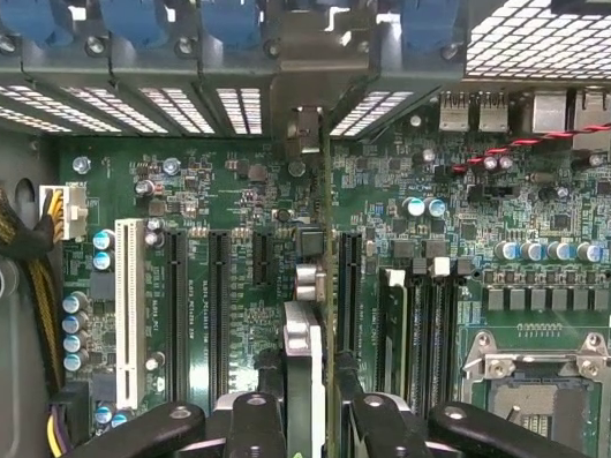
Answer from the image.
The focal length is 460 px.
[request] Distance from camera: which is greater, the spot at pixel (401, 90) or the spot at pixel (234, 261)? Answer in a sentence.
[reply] I think the spot at pixel (234, 261).
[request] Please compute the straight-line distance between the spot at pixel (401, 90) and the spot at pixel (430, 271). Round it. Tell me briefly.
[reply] Roughly 11 centimetres.
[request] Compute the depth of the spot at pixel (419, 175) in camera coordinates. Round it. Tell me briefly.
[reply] Approximately 22 centimetres.
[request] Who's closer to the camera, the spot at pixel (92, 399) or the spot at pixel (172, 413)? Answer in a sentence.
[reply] The spot at pixel (172, 413) is nearer the lens.
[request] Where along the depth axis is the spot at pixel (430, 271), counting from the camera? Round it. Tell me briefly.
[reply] Somewhere near 21 centimetres.
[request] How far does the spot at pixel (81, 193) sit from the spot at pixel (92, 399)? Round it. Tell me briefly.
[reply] ~10 centimetres
